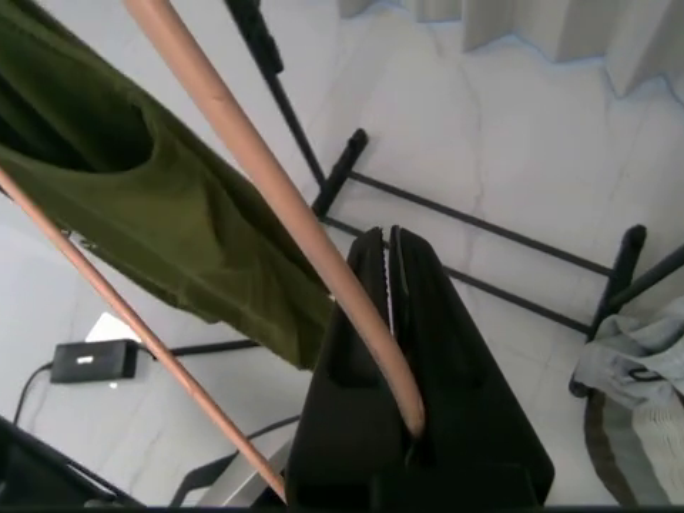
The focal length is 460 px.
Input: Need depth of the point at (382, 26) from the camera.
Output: Approximately 139.0 cm
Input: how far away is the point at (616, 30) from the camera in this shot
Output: Approximately 109.0 cm
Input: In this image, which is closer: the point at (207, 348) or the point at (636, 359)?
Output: The point at (636, 359)
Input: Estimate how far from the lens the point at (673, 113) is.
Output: Approximately 111.5 cm
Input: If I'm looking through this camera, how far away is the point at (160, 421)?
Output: Approximately 109.5 cm
